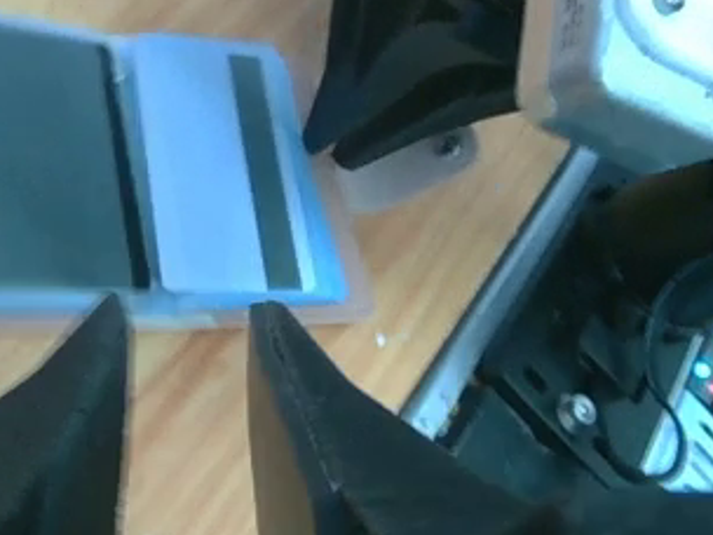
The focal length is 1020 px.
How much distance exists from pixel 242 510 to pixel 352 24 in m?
0.16

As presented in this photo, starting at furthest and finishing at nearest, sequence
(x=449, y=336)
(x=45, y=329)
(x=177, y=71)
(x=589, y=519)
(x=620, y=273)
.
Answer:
(x=620, y=273) → (x=449, y=336) → (x=177, y=71) → (x=45, y=329) → (x=589, y=519)

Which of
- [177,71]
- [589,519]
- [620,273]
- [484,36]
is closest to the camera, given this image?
[589,519]

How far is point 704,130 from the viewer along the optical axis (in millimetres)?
208

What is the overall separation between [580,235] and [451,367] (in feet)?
0.29

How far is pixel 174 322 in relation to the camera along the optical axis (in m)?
0.31

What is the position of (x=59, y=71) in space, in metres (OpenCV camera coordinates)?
(-0.094, -0.062, 0.310)

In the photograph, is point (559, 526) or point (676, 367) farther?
point (676, 367)

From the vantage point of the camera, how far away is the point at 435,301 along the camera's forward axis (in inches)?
14.78

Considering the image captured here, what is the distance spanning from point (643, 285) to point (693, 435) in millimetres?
65

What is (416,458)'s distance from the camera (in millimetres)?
91

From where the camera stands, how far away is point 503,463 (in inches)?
14.45

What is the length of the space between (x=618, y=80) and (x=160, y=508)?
17.1cm

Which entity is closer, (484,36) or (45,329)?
(484,36)

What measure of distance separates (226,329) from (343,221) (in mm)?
67

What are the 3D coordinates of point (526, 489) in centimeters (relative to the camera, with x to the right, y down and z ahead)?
(5.6, 7.6, 36.8)

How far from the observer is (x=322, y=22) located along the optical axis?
1.302 ft

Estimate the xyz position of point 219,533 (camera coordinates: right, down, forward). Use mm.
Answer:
(-40, 76, 295)

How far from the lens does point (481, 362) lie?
1.237ft

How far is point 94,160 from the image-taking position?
30.5 centimetres

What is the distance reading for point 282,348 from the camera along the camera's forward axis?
0.395 ft

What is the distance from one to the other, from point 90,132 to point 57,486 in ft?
0.79

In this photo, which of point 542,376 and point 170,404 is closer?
point 170,404
